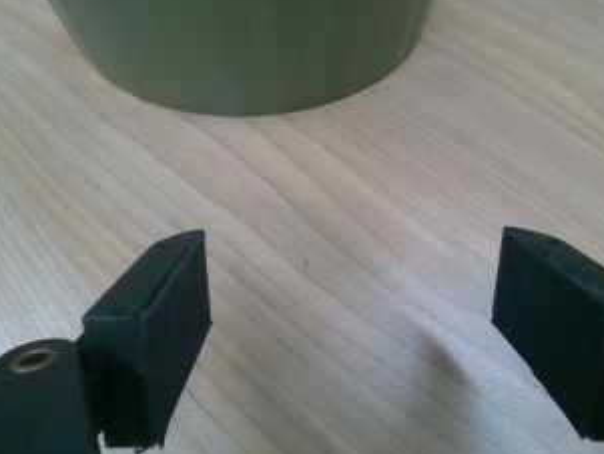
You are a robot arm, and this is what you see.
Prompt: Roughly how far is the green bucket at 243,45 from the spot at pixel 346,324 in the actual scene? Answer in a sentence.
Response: Going straight from the green bucket at 243,45 to the spot at pixel 346,324 covers 9 cm.

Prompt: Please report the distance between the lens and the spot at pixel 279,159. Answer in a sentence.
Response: The depth of the spot at pixel 279,159 is 15 cm.

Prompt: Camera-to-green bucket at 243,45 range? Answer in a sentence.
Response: The image puts the green bucket at 243,45 at a depth of 14 cm.

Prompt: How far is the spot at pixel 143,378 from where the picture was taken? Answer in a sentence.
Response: The spot at pixel 143,378 has a depth from the camera of 6 cm.

